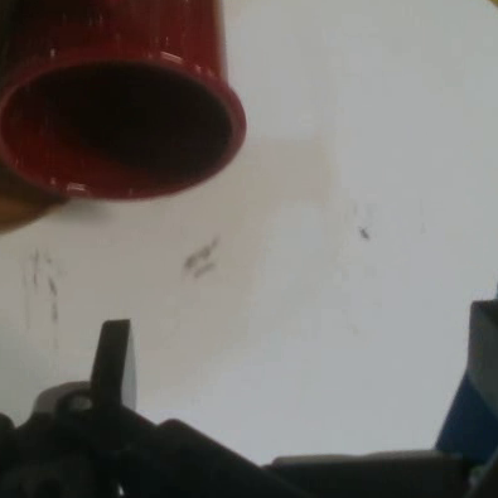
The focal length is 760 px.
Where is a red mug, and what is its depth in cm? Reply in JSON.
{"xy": [114, 106], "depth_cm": 35.8}
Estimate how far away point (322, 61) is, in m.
0.460
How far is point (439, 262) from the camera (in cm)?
43.7
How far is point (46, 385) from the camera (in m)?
0.332
